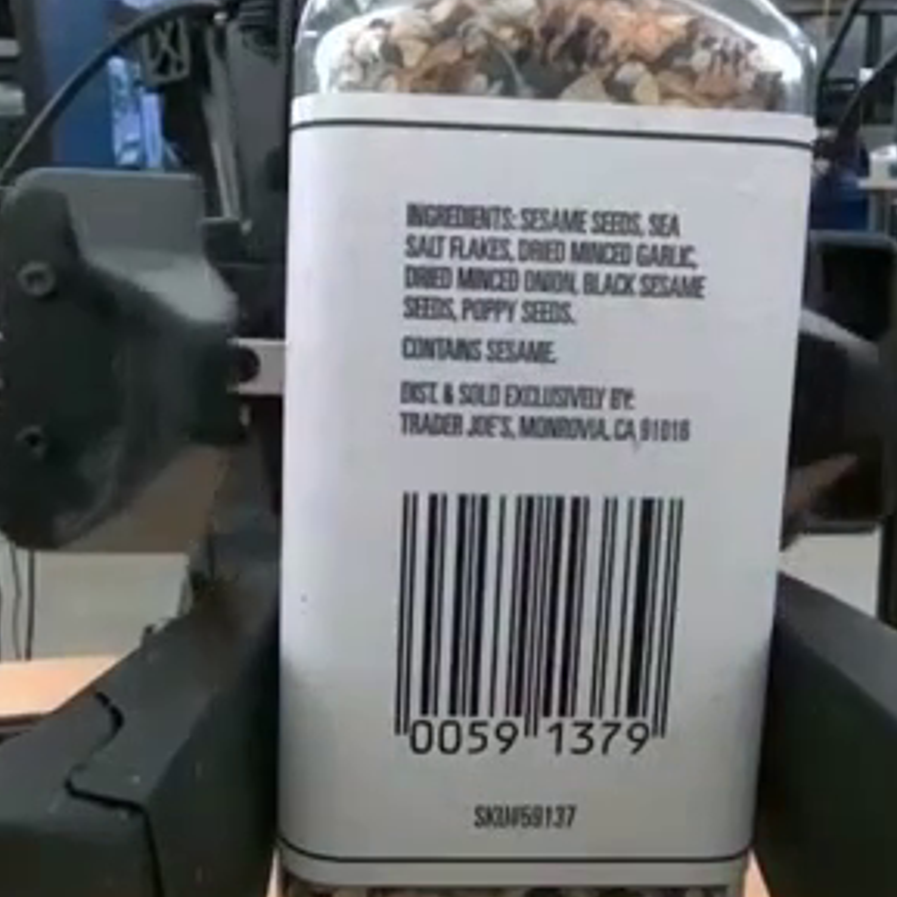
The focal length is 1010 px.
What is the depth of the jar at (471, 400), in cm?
8.3
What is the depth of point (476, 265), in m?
0.081
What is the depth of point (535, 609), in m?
0.082
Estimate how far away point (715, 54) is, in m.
0.079
